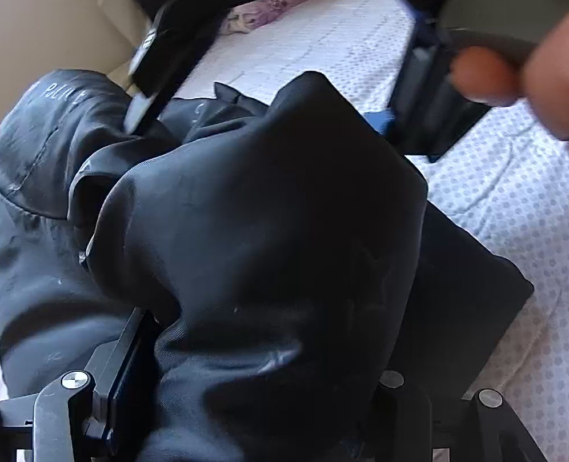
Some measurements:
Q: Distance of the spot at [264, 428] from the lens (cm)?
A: The spot at [264, 428] sits about 7.1 cm away.
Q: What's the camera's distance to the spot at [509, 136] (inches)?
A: Somewhere near 7.6 in.
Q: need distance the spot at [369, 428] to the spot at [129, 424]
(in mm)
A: 61 mm or so.
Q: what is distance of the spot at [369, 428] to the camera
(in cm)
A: Its depth is about 7.7 cm.
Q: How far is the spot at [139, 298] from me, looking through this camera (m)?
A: Estimated at 0.096 m.
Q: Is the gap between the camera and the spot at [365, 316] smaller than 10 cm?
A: Yes.
